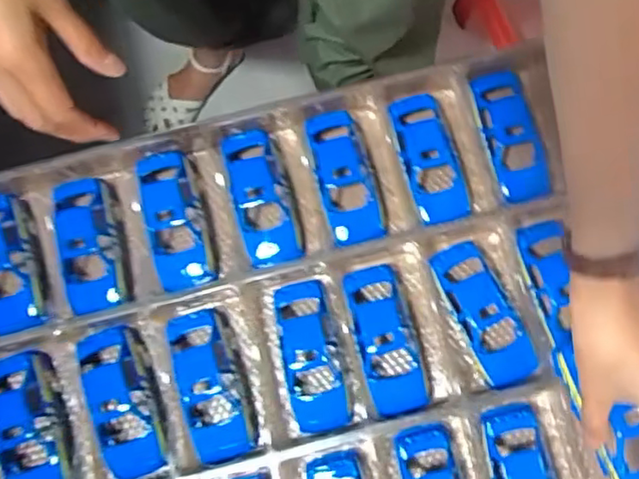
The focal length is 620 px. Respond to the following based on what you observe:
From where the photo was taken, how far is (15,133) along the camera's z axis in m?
0.845

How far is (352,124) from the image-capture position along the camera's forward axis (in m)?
0.595

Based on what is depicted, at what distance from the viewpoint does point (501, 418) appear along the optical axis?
0.510m

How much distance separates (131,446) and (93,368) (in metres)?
0.077

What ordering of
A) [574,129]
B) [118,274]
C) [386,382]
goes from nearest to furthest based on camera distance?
[574,129] → [386,382] → [118,274]

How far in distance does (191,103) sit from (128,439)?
80.3cm

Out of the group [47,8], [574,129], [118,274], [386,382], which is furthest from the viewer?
[118,274]

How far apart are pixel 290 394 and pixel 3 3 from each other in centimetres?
36.6

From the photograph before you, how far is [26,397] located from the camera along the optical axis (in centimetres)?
57.3

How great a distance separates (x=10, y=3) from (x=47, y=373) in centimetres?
33.9

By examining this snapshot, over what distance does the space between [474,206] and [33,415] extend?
17.12 inches

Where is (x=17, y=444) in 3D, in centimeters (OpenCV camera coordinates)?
(-25.7, 17.7, 57.3)

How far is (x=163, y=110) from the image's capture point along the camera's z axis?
48.62 inches

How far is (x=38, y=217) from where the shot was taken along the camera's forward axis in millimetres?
629

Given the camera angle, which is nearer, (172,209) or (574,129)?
(574,129)

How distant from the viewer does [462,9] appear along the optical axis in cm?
116.4

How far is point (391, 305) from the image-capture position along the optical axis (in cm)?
53.7

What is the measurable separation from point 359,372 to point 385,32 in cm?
34.7

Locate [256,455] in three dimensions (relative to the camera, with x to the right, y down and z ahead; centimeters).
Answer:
(-5.0, 18.0, 52.5)

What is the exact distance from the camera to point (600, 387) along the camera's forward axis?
1.217 feet

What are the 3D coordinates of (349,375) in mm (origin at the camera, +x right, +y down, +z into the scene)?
(29, 123, 560)

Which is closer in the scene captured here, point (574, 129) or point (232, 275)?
point (574, 129)

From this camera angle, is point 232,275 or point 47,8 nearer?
point 47,8
